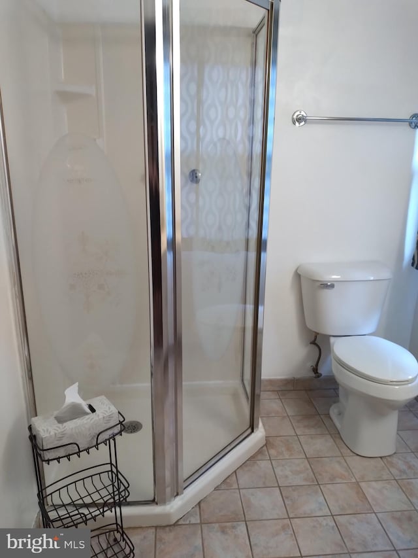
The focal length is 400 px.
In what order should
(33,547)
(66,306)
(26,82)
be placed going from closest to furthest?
(33,547)
(26,82)
(66,306)

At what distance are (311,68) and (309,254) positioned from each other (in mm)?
895

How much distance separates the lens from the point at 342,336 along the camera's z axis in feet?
6.92

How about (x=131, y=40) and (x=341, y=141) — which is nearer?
(x=131, y=40)

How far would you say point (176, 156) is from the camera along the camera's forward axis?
119 cm

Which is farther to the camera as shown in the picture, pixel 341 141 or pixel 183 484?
pixel 341 141

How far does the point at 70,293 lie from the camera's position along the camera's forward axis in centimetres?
159

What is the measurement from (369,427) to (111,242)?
1397 millimetres

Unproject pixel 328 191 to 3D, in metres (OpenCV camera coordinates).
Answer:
(0.61, -0.45, 2.07)

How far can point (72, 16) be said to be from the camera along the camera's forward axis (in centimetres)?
157

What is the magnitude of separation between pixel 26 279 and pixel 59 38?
98 centimetres

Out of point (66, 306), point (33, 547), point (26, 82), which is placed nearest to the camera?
point (33, 547)

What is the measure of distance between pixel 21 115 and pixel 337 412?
6.32 ft

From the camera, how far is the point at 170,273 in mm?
1278

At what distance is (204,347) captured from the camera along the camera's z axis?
5.44 ft

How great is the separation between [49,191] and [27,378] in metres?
0.66

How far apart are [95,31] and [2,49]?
0.56 meters

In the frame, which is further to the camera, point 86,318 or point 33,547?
point 86,318

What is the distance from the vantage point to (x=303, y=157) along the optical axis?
2006 millimetres

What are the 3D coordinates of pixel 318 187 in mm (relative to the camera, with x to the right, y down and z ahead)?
(558, -467, 2059)

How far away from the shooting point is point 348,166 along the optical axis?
2051 mm

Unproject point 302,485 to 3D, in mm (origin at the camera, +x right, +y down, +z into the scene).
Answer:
(385, 851, 1668)

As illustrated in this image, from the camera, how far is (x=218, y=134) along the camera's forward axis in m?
1.52
